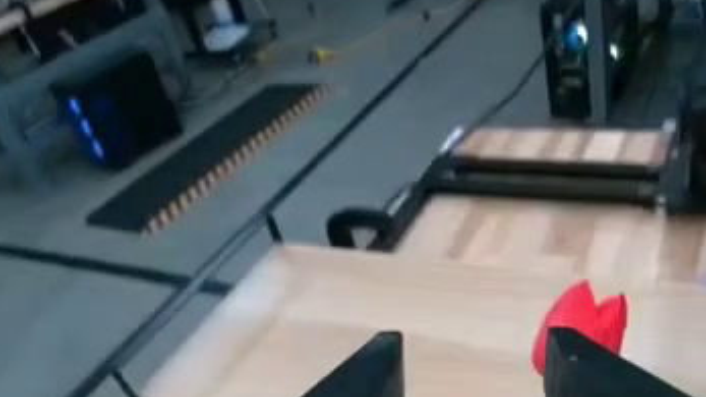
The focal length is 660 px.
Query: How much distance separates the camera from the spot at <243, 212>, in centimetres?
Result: Roughly 282.0cm
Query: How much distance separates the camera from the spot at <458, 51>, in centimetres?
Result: Roughly 373.9cm
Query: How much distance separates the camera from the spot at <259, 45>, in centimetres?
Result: Roughly 462.2cm
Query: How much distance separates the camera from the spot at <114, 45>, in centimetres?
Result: Roughly 362.9cm
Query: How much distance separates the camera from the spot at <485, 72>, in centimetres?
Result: Roughly 340.1cm
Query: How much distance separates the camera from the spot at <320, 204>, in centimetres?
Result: Roughly 271.0cm
